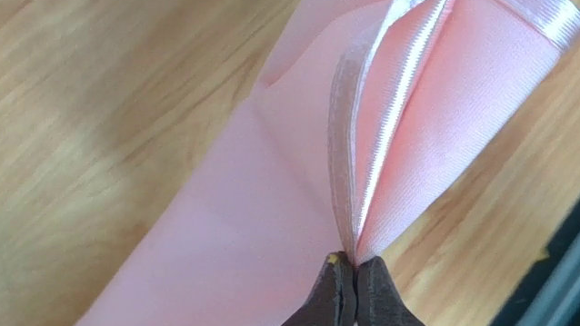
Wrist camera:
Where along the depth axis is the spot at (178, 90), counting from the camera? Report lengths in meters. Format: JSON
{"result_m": 0.230}
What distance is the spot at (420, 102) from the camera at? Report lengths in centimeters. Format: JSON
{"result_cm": 13.3}
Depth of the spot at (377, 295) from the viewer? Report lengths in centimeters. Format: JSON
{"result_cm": 11.1}
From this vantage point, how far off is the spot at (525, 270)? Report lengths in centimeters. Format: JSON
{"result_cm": 31.5}
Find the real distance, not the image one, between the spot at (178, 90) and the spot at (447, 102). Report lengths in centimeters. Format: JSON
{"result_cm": 12.5}
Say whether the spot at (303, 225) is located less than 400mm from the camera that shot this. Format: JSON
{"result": true}
